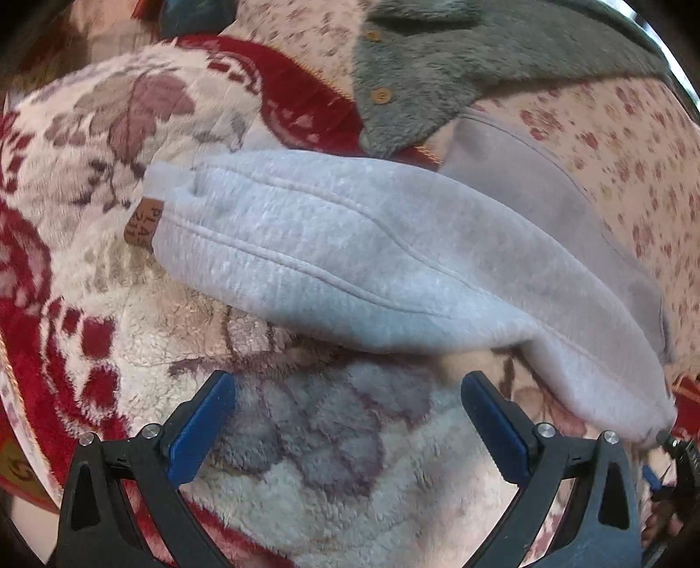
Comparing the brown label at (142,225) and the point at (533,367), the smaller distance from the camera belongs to the brown label at (142,225).
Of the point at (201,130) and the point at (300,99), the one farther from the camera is the point at (300,99).
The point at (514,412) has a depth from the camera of 7 centimetres.
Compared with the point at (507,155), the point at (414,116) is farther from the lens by 5 centimetres.
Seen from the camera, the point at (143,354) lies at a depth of 11 centimetres.
